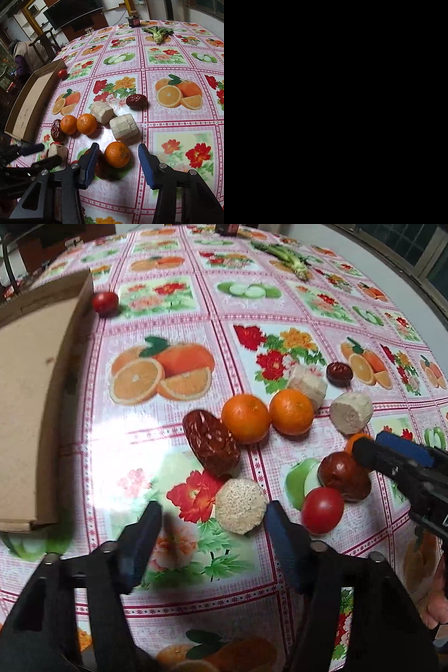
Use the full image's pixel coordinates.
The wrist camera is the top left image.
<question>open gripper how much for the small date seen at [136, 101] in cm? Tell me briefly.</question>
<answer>Close to 2.1 centimetres.</answer>
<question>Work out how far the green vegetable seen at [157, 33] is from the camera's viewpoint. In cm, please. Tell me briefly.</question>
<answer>Estimated at 23.7 centimetres.</answer>
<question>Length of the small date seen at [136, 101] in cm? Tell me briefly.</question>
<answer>around 3.3 centimetres</answer>
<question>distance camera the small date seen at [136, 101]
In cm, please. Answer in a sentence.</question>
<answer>That's 15.6 centimetres.</answer>
